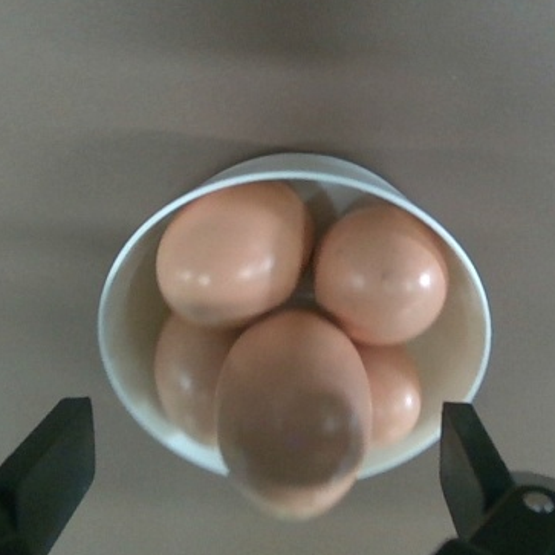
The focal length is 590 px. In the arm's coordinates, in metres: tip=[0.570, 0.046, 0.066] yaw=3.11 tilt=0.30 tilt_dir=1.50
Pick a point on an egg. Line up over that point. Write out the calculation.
Egg: at (294, 389)
Going straight down, the gripper lands at: (273, 416)
Error right in the image ≈ 0.007 m
Error up in the image ≈ 0.015 m
Image right, in the arm's axes = (cos(yaw), sin(yaw)) = (cos(3.11), sin(3.11)) = (-1.000, 0.032)
Image up, in the arm's axes = (-sin(yaw), cos(yaw)) = (-0.032, -1.000)
Move = error right × image right + error up × image up = 0.007 × (-1.000, 0.032) + 0.015 × (-0.032, -1.000) = (-0.007, -0.015) m
Goal = tip + move = (0.570, 0.046) + (-0.007, -0.015) = (0.563, 0.031) m
Length of the move = √((-0.007)² + (-0.015)²) = 0.017 m
Lined up to begin with (within 0.02 m)? 0.017 < 0.02, so yes
